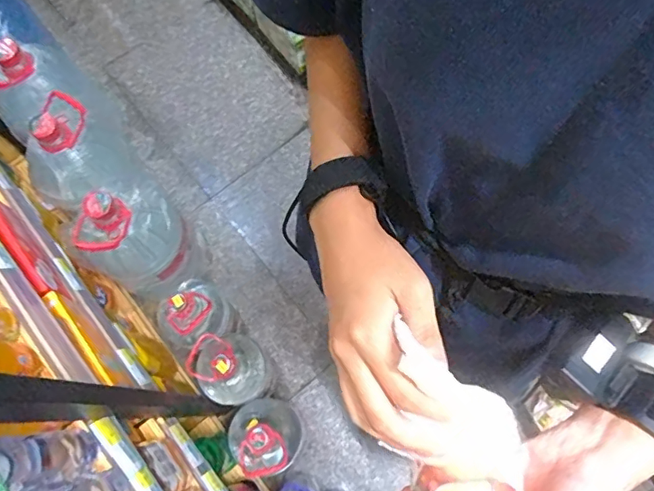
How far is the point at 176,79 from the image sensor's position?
1.59 m

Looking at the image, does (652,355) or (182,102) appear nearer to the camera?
(652,355)

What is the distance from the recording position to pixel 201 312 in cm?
108.2

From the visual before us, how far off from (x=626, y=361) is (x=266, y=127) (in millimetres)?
1329

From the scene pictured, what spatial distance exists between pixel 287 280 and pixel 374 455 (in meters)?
0.49

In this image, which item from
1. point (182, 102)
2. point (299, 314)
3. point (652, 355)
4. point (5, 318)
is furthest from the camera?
point (182, 102)

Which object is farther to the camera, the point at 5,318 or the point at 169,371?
the point at 169,371

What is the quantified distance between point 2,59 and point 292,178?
743 mm

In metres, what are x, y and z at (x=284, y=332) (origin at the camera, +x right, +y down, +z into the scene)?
(-0.110, 0.228, 1.355)

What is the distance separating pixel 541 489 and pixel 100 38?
5.755 feet

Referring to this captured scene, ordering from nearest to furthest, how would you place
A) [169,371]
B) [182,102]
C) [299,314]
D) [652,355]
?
1. [652,355]
2. [169,371]
3. [299,314]
4. [182,102]

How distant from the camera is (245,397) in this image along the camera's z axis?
4.149 feet

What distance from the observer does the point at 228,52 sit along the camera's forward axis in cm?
161.9

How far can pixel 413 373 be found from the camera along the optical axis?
0.29m

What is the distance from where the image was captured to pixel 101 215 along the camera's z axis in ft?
3.46

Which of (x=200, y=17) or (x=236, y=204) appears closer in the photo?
(x=236, y=204)

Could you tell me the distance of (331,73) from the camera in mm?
375

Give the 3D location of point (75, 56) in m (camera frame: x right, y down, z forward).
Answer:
(-0.735, -0.550, 1.513)

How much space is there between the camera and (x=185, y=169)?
1512mm

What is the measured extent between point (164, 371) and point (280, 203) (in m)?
0.56

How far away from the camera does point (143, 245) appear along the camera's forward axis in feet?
3.65

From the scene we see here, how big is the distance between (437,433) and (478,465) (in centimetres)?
3.5

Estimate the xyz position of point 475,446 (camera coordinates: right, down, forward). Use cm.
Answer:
(8.6, 11.6, 30.1)
